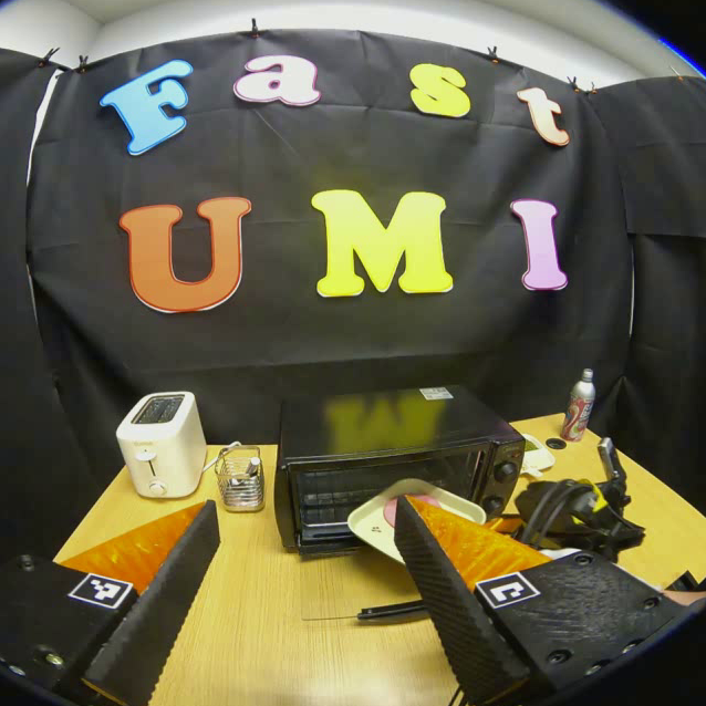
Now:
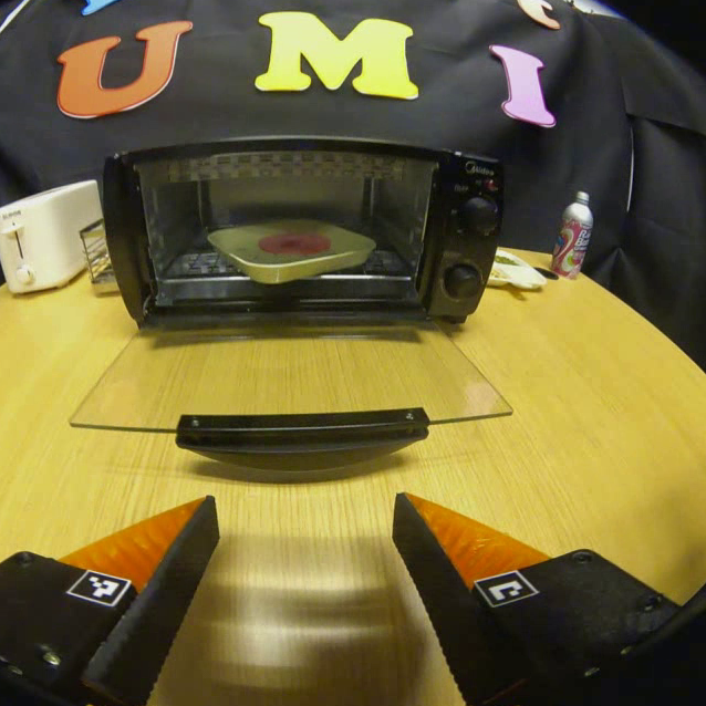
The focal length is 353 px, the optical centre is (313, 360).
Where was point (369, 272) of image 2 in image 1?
hidden
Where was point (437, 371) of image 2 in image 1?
hidden
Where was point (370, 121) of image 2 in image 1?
[415, 323]
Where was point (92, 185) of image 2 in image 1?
[191, 395]
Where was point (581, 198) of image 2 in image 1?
[585, 376]
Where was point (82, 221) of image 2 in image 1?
[191, 433]
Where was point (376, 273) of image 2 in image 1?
hidden
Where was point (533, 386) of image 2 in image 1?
hidden
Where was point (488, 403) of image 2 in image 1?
hidden
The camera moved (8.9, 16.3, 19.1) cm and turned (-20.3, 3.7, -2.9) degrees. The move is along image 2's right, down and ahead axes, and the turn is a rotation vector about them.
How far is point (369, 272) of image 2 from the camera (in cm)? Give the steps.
In image 1: hidden, so can't triangulate
Depth by eye ≈ 30.1 cm
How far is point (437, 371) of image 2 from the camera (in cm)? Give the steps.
In image 1: hidden, so can't triangulate
Depth by eye ≈ 27.3 cm
